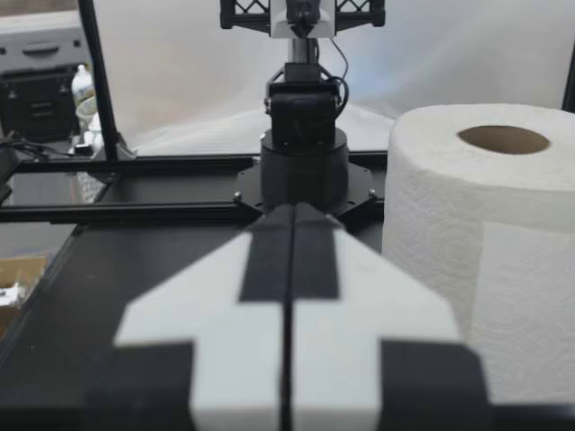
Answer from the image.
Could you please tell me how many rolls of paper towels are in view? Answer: There is one roll of paper towels in view.
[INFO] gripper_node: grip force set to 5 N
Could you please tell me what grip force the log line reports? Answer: The log line reports a grip force of 5 N.
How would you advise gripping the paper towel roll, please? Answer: Gently, without crushing it.
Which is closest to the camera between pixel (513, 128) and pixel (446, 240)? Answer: Pixel (446, 240)
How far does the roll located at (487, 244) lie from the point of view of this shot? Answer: 11.3 inches
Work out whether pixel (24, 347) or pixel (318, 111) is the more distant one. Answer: Pixel (318, 111)
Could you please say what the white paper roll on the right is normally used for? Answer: It is normally used for wiping up spills and cleaning surfaces.
